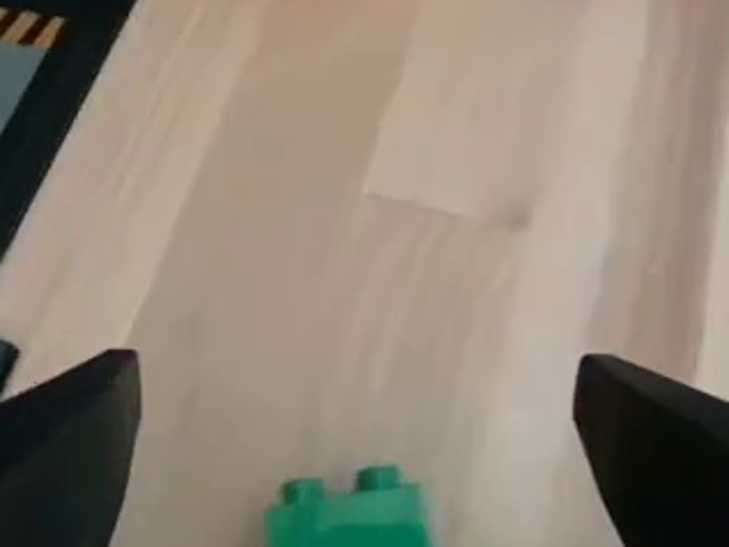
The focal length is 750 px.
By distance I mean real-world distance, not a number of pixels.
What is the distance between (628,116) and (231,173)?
4.52 inches

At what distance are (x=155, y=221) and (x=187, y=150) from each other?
24 mm

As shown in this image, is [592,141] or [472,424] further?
[592,141]

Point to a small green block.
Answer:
(348,538)

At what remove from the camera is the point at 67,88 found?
0.223 meters

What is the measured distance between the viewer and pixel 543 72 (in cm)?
22.4

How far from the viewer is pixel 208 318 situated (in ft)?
0.642

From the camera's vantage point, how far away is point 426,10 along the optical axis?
23.3 cm

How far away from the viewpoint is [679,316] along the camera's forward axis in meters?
0.196

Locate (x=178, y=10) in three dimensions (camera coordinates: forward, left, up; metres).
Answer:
(0.235, 0.060, 0.085)

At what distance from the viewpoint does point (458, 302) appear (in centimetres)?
19.7

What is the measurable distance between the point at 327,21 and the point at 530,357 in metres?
0.120

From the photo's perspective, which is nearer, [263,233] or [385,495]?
[385,495]

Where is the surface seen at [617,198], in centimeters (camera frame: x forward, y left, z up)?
(20.8, -6.8, 2.0)

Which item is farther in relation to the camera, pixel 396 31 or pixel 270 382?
pixel 396 31

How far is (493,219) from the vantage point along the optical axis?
8.11 inches

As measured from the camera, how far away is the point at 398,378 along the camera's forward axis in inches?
7.46

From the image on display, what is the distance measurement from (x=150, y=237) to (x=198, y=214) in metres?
0.015
